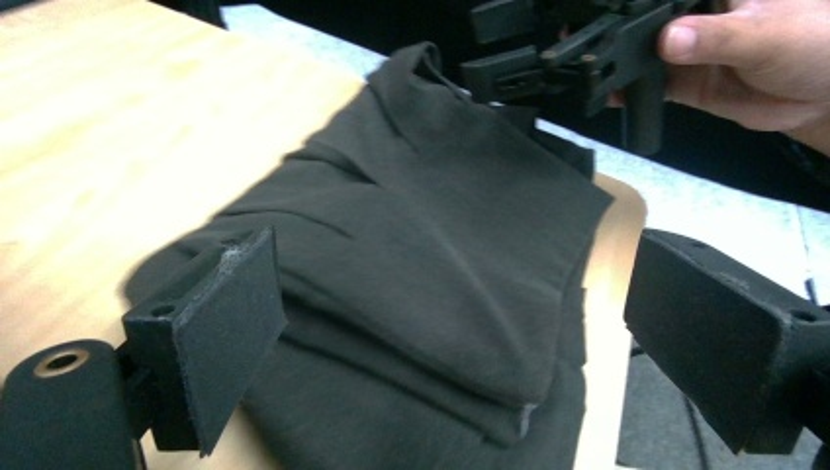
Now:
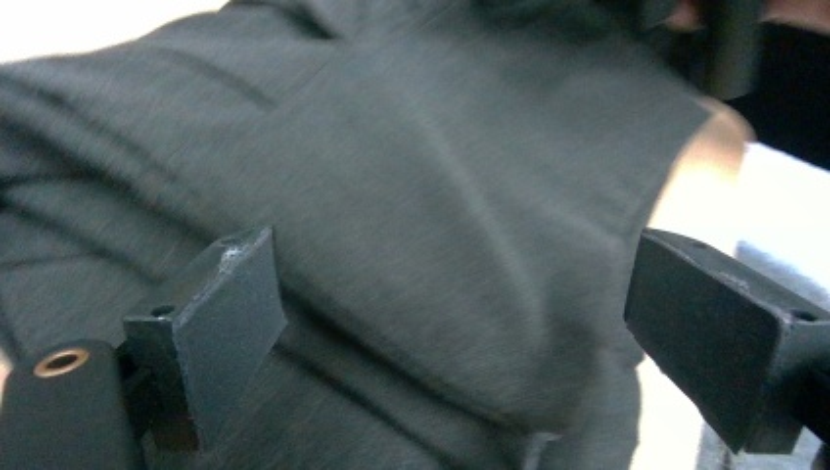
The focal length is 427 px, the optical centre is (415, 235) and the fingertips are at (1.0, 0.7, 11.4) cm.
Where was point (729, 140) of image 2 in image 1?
[631, 210]
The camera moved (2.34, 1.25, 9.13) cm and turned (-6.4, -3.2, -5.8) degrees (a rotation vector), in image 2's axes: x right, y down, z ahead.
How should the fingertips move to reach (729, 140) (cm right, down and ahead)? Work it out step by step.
Match in image 1: (631, 210)
Lens distortion: small
With the camera's turn undone = (631, 210) rotated by (6.4, 3.2, 5.8) degrees = (668, 184)
Shift in x = 668 − 729 = -61 px
Pixels from centre = 668 − 415 = 253 px
Depth = (focal length × move right − pixels from centre × move ahead) / shift = (427 × 2.34 − 253 × 9.13) / (-61) = (999.18 − 2309.89) / (-61) = -1310.71 / (-61) = 21.5 cm
Right of the camera ≈ 16.0 cm
Down from the camera ≈ -4.9 cm
Offset = (right, down, depth) − fingertips = (16.0, -4.9, 21.5) − (1.0, 0.7, 11.4) = (15.0, -5.6, 10.1) cm
If I closed now, would that point be between the fingertips? no
